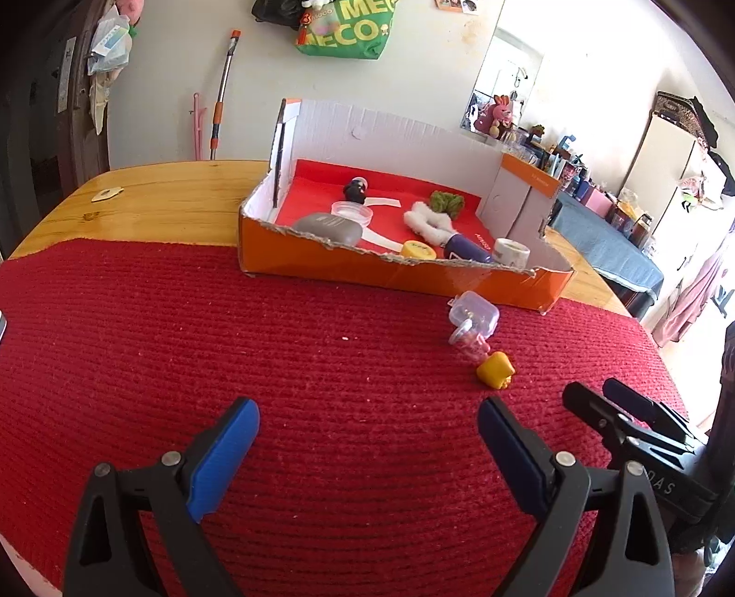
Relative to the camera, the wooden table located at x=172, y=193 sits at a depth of 27.5 centimetres.
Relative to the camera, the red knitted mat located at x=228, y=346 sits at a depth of 14.2 centimetres.
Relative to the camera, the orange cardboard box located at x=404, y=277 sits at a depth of 19.2 centimetres.
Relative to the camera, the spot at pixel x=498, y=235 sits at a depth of 33.2 centimetres.
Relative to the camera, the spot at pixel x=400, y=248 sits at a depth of 25.2 centimetres.
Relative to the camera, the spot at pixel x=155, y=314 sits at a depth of 14.3 centimetres.
